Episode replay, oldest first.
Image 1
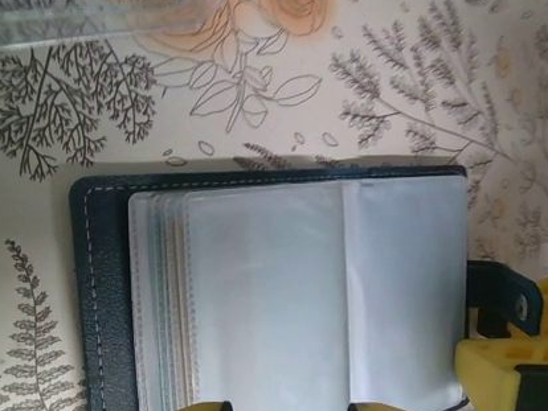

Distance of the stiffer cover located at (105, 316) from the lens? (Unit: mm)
About 129 mm from the camera.
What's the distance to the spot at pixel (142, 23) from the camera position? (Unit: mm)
The spot at pixel (142, 23) sits about 140 mm away.
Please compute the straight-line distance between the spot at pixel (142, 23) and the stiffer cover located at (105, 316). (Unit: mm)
78 mm or so.
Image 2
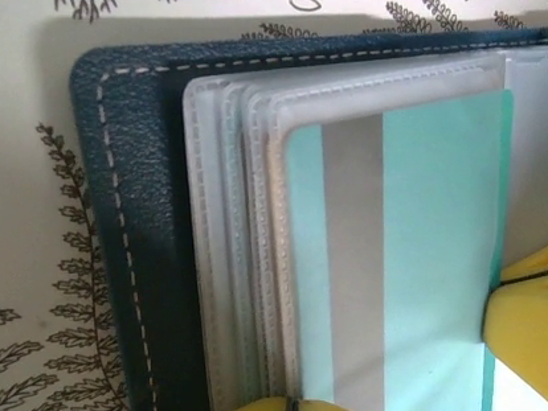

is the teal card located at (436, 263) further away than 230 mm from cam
No.
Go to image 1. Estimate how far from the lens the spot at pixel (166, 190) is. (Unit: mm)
Maybe 139 mm.
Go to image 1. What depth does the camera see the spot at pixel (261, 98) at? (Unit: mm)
163 mm or so.
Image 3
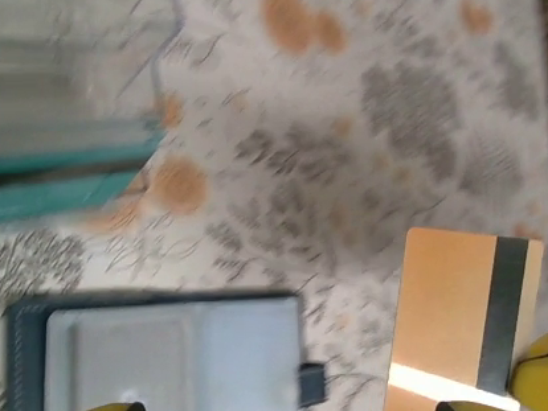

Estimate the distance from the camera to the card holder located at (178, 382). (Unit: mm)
I'd say 229 mm.
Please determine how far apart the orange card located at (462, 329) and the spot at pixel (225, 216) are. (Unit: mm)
~134 mm
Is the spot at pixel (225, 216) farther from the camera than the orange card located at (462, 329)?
Yes.
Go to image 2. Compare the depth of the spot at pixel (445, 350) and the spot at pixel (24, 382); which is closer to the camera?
The spot at pixel (24, 382) is closest.
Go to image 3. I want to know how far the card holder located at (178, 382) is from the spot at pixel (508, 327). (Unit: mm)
142 mm or so.
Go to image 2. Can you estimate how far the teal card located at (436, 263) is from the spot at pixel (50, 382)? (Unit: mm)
Around 72 mm, point to point.
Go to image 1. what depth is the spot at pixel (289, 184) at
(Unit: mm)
Depth: 160 mm.
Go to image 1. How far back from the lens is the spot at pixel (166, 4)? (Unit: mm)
144 mm.
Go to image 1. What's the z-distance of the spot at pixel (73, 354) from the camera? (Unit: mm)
Close to 130 mm.
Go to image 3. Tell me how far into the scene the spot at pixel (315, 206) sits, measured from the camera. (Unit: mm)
Its depth is about 325 mm.
